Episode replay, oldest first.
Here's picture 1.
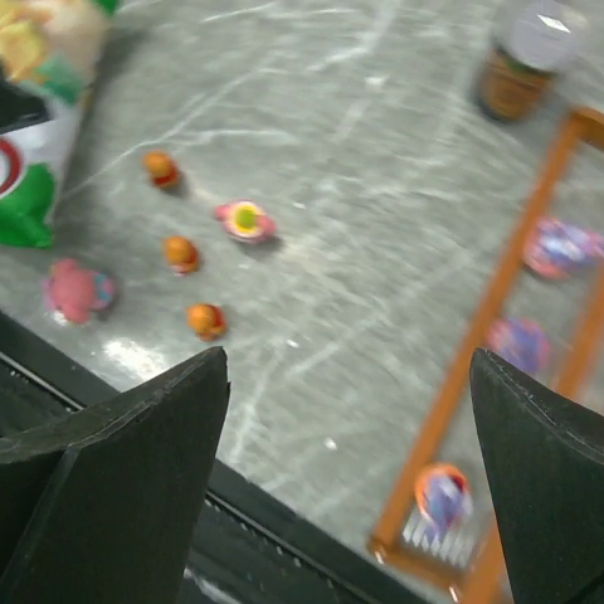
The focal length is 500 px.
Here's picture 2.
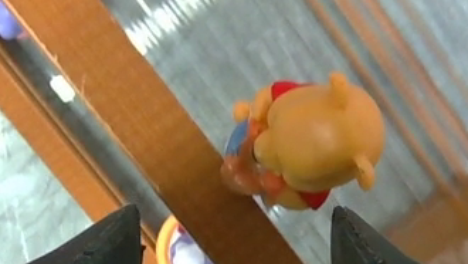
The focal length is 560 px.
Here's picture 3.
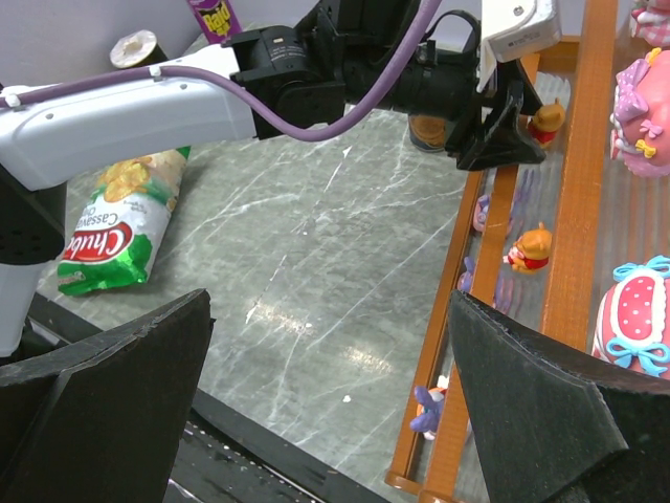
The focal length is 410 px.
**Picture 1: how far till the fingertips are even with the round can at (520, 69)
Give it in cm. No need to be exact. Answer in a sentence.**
Only counting the approach direction, the round can at (520, 69) is forward of the fingertip plane by 36 cm.

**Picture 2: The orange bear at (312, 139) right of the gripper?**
yes

